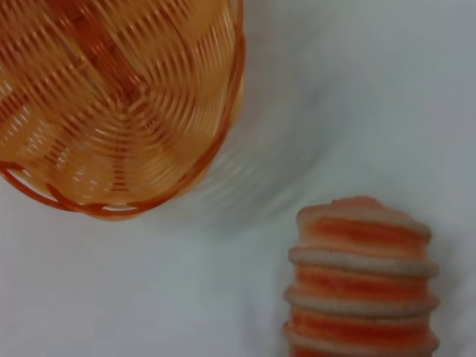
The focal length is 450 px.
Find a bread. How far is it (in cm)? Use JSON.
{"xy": [361, 285], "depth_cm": 16.4}
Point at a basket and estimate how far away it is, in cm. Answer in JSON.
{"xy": [111, 104], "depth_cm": 19.6}
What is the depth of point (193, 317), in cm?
20.2
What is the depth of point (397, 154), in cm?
20.2
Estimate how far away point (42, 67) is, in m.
0.199
